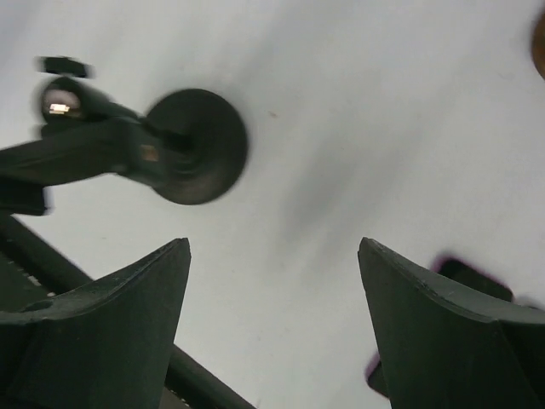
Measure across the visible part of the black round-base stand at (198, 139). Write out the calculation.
Actual size ≈ 11.1 cm
Opposite edges: (192, 89), (206, 202)
Apparent size = √((206 - 192)² + (202 - 89)²) = 114 px
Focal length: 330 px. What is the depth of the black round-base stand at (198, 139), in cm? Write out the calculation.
Distance = focal length · actual size / apparent size = 330 · 11.1 / 114 = 32.1 cm
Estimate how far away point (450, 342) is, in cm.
7.2
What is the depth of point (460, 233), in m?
0.31
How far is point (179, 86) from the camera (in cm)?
33.4
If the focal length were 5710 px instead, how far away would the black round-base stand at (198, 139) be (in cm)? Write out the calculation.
Distance = focal length · actual size / apparent size = 5710 · 11.1 / 114 = 556.0 cm
